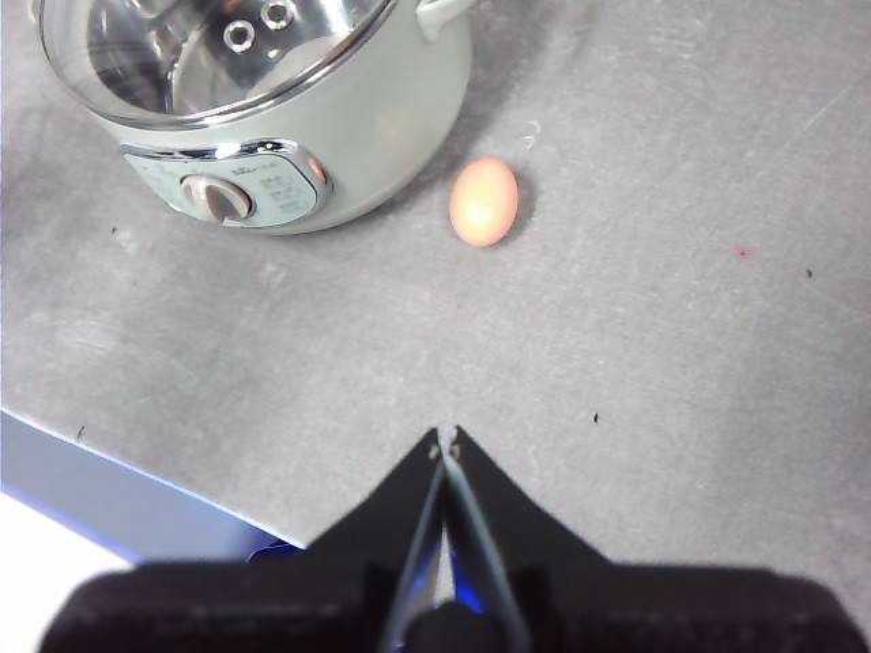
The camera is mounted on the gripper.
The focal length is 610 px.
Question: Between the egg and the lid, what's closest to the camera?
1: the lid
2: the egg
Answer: 2

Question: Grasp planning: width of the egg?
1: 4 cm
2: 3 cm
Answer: 1

